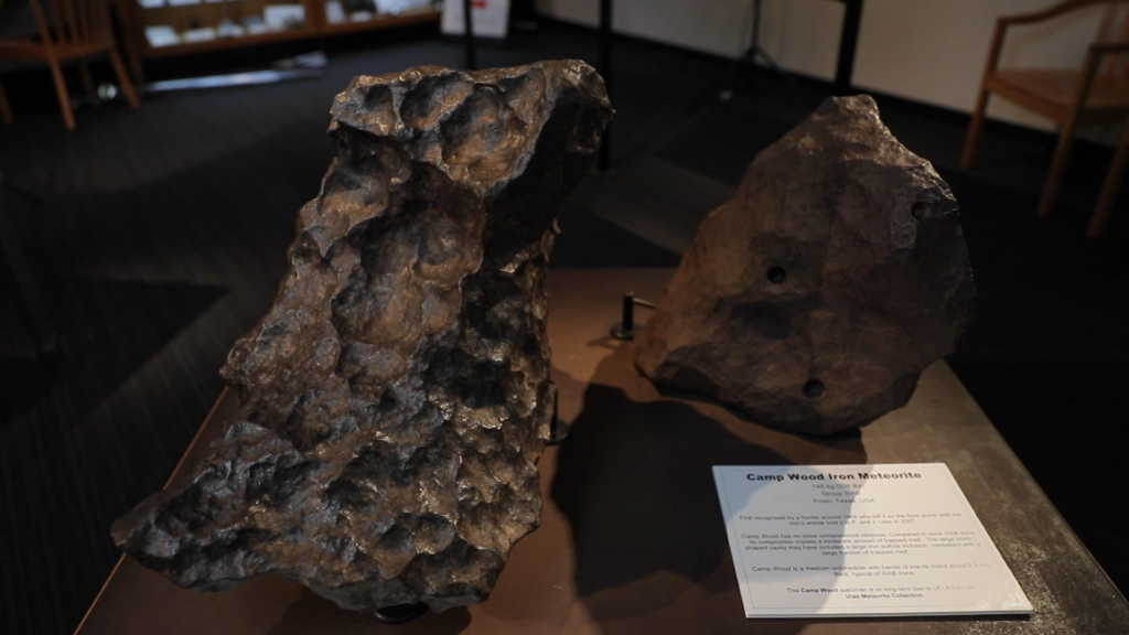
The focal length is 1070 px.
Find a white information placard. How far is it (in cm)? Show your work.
Location: (860, 542)
Opposite edges: (724, 519), (1009, 570)
Span in pixels = √((1009 - 724)² + (570 - 519)²) = 290 px
Physical span ≈ 22.1 cm
Depth = focal length · physical span / span in pixels = 1070 · 22.1 / 290 = 81.5 cm
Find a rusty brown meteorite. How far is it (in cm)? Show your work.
Location: (818, 279)
Opposite edges: (710, 395), (927, 164)
Span in pixels = √((927 - 710)² + (395 - 164)²) = 317 px
Physical span ≈ 26.1 cm
Depth = focal length · physical span / span in pixels = 1070 · 26.1 / 317 = 88.1 cm
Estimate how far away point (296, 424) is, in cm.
71.7
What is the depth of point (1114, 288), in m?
1.310
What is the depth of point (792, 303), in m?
0.895
